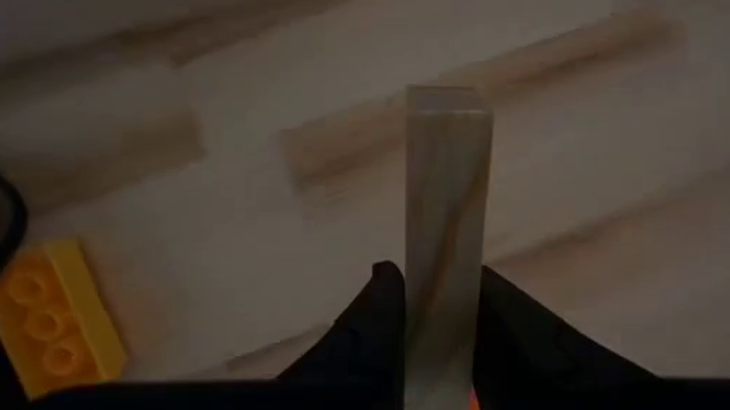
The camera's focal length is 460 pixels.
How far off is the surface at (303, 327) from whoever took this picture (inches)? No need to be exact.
9 inches
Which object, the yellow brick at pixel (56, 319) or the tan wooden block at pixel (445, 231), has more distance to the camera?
the yellow brick
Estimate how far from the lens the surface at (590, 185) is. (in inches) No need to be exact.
9 inches
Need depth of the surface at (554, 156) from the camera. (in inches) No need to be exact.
9 inches
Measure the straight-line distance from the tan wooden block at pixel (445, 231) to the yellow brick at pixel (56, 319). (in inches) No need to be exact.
7 inches
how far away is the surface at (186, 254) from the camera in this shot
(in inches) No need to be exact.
9 inches
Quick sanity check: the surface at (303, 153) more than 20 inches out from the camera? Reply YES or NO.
NO
